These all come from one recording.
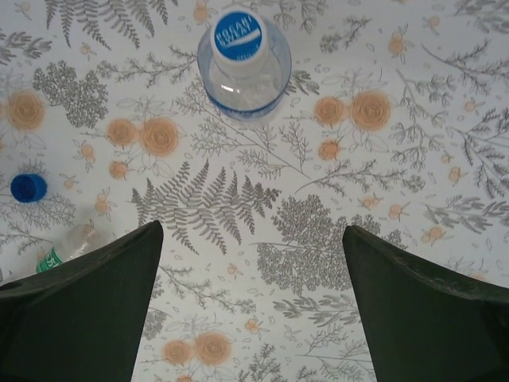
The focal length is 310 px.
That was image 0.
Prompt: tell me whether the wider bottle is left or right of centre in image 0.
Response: left

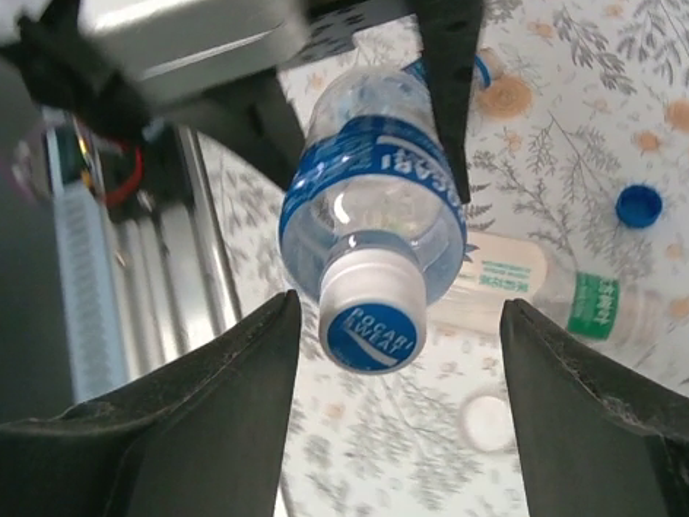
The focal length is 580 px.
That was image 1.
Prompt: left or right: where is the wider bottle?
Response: right

